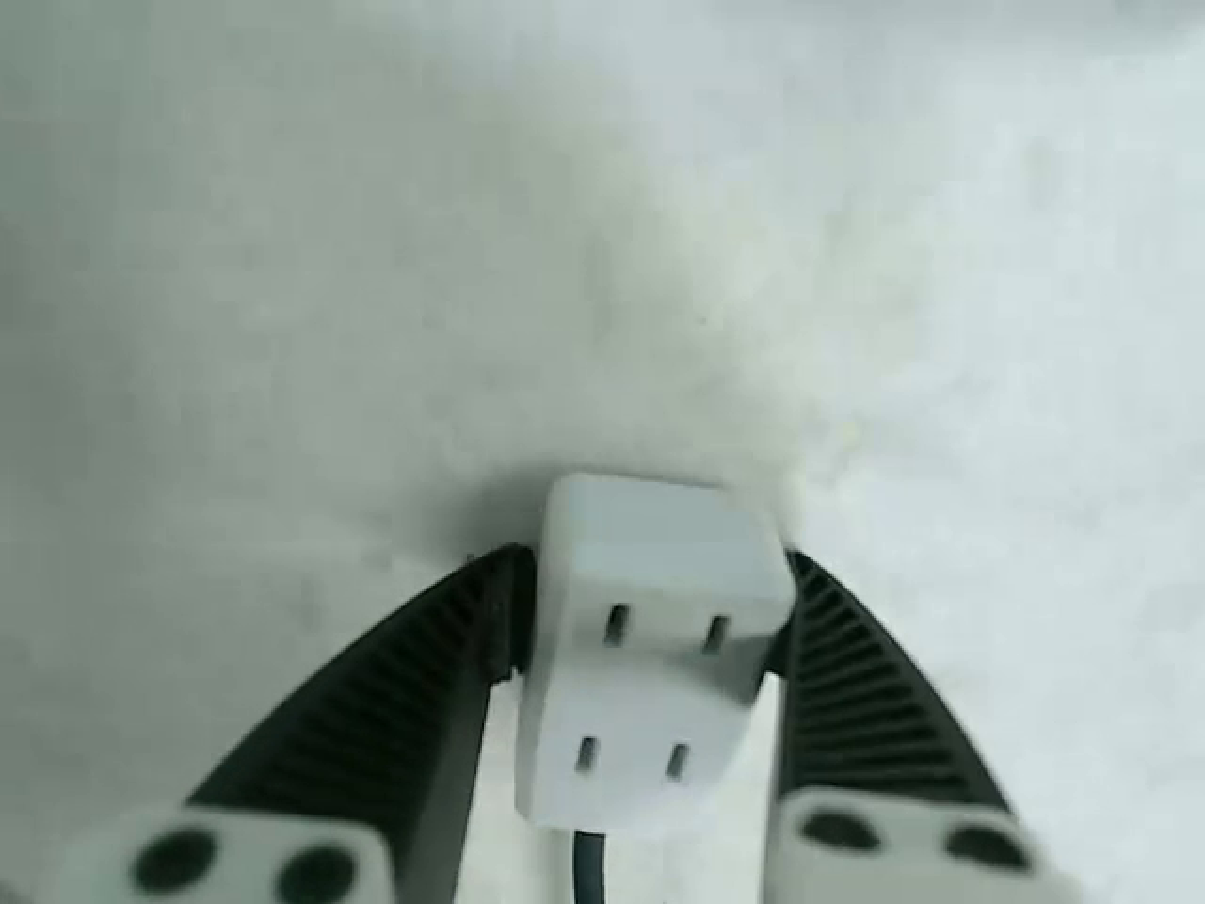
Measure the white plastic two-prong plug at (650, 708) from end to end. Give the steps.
Physical size ≈ 5.3 cm
Endpoints: (635, 828), (678, 486)
Size in the image = √((678 - 635)² + (828 - 486)²) = 345 px
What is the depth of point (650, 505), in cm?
12.1
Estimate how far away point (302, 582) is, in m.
0.148
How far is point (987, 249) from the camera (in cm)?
11.3
